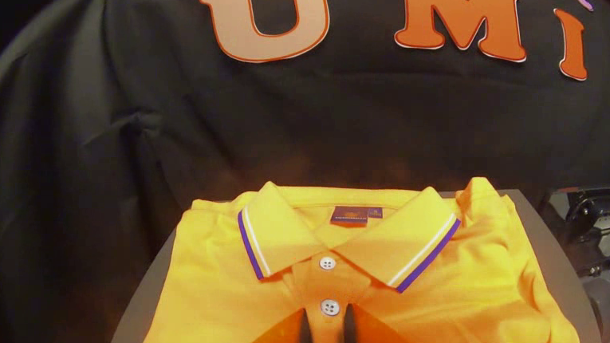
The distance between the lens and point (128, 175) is 24 inches.
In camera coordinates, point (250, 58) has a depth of 23 inches.
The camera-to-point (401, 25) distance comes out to 19 inches.
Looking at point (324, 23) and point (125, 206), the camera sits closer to point (324, 23).
